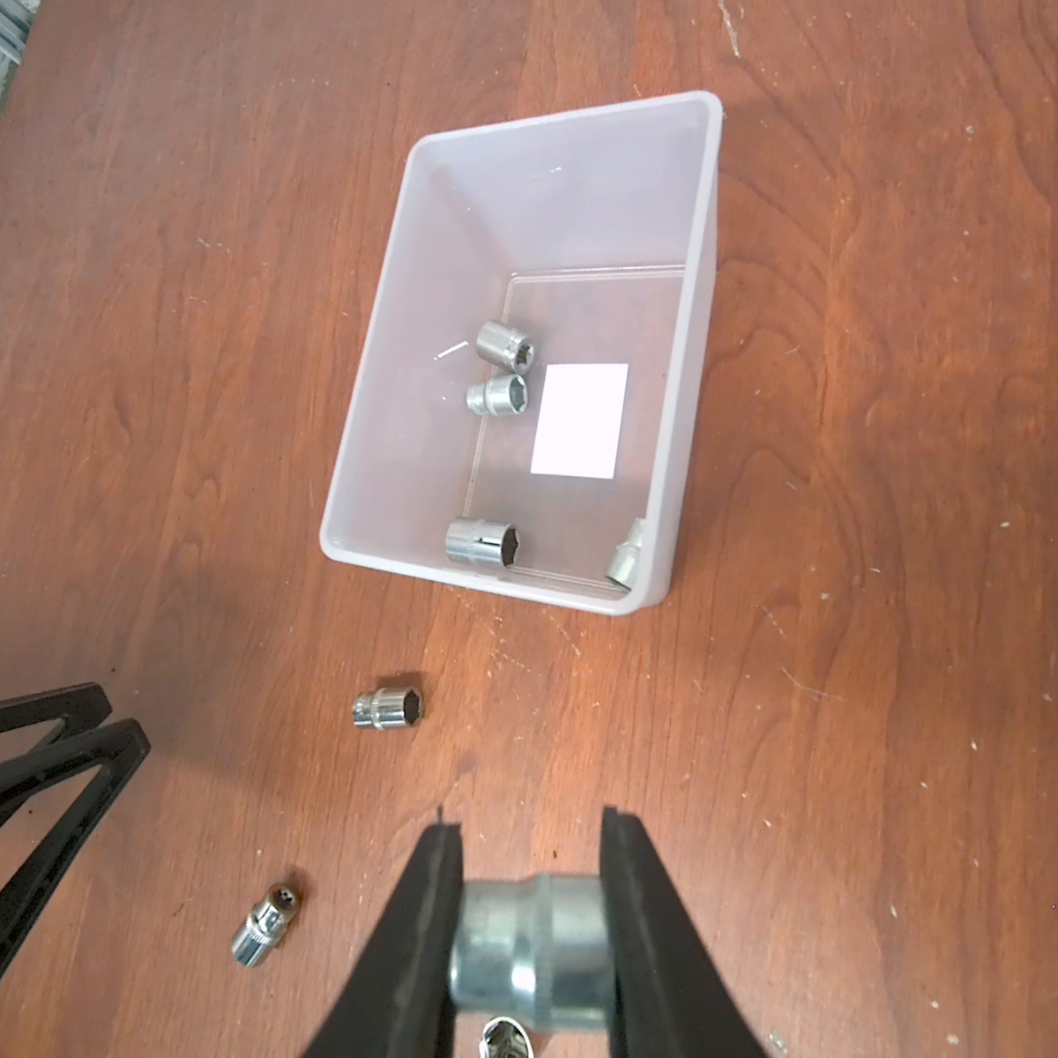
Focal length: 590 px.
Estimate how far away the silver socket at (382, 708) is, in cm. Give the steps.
True size ≈ 2.8 cm
Endpoints: (353, 708), (422, 708)
Size in the image = 422 - 353 = 69 px
Distance from the camera = focal length × true size / size in the image = 590 × 2.8 / 69 = 23.9 cm
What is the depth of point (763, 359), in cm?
22.4
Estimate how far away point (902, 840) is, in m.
0.179
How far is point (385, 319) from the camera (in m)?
0.210
